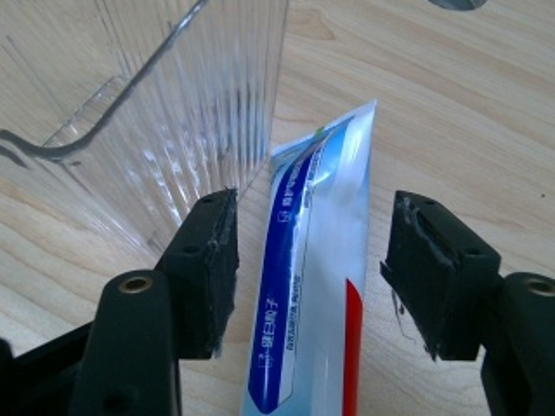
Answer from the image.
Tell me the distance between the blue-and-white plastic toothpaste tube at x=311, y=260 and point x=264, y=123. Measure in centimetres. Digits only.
6.1
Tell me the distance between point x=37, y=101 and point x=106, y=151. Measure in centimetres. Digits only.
16.2
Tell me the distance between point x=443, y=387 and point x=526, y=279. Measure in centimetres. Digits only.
10.0
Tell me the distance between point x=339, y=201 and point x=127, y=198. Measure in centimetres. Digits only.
7.7
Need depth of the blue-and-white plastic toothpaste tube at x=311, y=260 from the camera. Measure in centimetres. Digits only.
12.7
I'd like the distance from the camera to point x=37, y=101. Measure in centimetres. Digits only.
19.6
